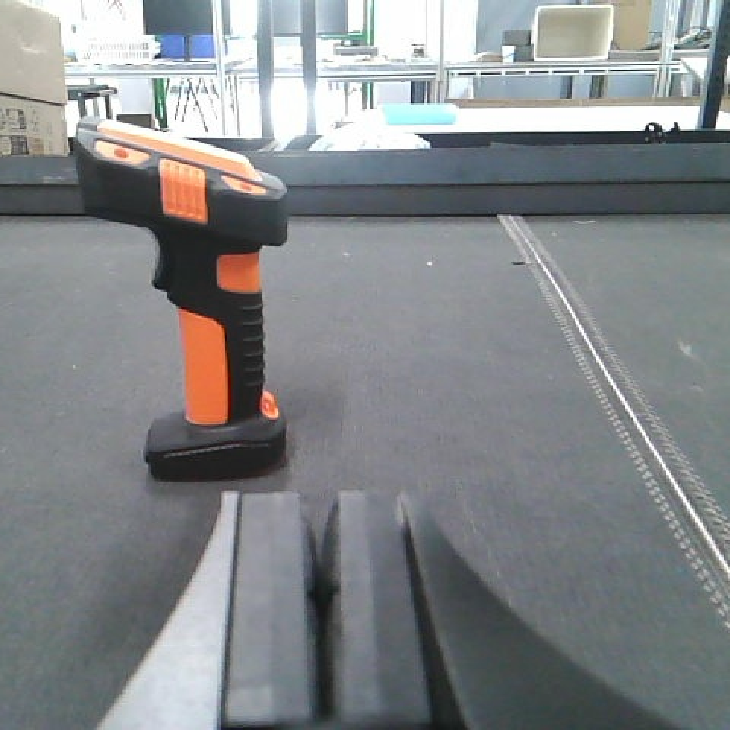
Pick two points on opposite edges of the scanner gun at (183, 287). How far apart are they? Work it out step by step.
Real span: about 18.1 cm
Edge pixels: (178, 137), (190, 479)
Apparent span = sqrt((190 - 178)^2 + (479 - 137)^2) = 342 px
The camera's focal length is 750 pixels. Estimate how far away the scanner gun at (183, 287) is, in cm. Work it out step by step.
Distance from the camera = focal length * real span / apparent span = 750 * 18.1 / 342 = 39.7 cm
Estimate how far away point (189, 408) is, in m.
0.415
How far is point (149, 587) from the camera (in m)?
0.337
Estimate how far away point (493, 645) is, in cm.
7.8
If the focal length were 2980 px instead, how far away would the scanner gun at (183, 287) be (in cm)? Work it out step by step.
Distance from the camera = focal length * real span / apparent span = 2980 * 18.1 / 342 = 157.7 cm
